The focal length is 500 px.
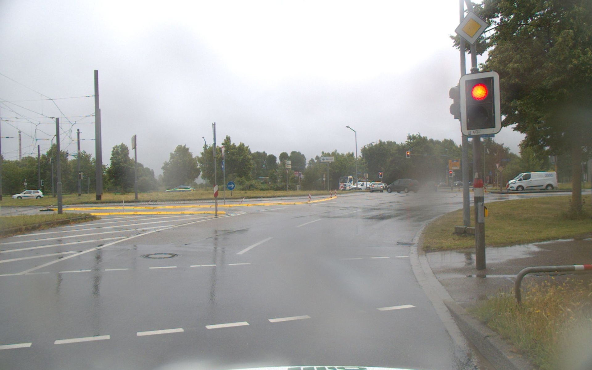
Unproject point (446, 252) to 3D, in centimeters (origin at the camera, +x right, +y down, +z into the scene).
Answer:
(320, 147, 1091)

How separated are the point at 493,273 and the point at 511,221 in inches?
370

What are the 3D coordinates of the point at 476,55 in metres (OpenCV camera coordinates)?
(3.01, -2.08, 8.56)

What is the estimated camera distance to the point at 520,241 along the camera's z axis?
11706mm

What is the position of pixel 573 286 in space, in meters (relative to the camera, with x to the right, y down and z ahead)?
(2.97, 1.08, 5.41)

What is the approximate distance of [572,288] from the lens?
18.2 feet

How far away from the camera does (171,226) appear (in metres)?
16.3

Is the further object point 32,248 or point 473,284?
point 32,248

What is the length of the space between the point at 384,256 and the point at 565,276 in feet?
16.1

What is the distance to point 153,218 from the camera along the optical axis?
19.3 m

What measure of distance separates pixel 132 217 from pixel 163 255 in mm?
10732

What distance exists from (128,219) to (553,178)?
46.4 m

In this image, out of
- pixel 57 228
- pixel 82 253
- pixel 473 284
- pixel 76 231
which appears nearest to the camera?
pixel 473 284

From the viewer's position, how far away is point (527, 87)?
16255mm

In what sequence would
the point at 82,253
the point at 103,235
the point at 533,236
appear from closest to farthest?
the point at 82,253
the point at 533,236
the point at 103,235

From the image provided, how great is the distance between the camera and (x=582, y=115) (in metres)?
20.2

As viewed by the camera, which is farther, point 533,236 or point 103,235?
point 103,235

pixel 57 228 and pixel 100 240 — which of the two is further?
pixel 57 228

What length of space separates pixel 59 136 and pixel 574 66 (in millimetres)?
17438

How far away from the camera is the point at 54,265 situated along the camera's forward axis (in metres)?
8.83

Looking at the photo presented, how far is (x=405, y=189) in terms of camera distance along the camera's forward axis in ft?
197

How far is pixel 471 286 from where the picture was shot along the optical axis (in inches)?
284

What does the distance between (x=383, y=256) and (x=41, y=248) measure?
7.50 m
